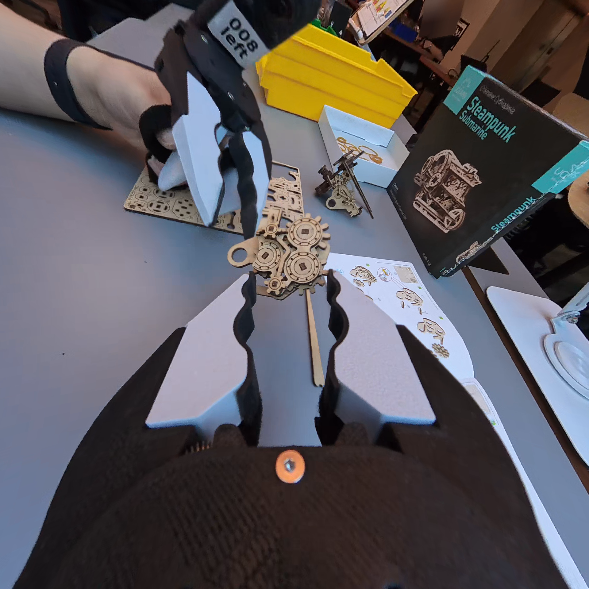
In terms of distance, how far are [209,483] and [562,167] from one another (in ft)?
1.066

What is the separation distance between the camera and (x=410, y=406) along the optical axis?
65mm

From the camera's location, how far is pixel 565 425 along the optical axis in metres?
0.248

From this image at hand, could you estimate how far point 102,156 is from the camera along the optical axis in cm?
25.5

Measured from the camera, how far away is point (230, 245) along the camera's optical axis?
0.244 meters

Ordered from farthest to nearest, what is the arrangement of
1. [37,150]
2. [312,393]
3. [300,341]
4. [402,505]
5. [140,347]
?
[37,150], [300,341], [312,393], [140,347], [402,505]

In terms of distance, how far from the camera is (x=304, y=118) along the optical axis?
496 mm

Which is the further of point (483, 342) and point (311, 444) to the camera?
point (483, 342)

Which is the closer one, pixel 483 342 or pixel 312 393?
pixel 312 393

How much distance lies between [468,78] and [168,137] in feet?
1.147

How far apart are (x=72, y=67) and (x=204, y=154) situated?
186mm

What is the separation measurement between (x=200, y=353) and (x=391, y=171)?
435 mm

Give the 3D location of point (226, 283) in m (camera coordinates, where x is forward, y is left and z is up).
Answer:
(0.218, 0.060, 0.010)

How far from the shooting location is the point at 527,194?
0.230m

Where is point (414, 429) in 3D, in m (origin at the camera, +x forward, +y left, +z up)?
(0.060, -0.029, -0.033)

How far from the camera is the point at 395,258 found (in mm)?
325

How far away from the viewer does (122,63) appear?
0.685 ft

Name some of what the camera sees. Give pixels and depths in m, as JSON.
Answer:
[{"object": "desk", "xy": [95, 286], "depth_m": 0.180}, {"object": "gear assembly", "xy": [286, 252], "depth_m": 0.144}]
